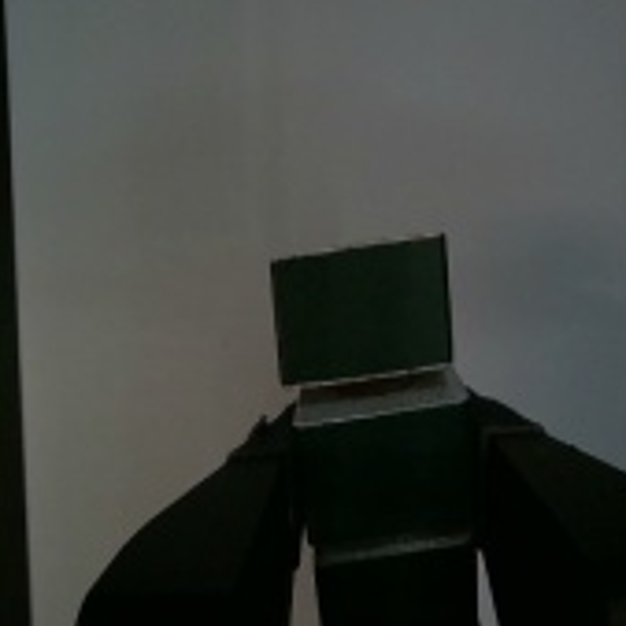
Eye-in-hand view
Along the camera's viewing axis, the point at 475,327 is 0.240 m out.
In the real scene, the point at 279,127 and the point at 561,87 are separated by 0.118 m, point to point.
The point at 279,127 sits 0.254 m from the camera.
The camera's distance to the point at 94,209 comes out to 0.270 m.
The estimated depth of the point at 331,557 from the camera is 0.118 m.
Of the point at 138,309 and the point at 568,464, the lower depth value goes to the point at 568,464.
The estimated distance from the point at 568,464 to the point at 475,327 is 0.146 m.
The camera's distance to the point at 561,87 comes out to 0.234 m.
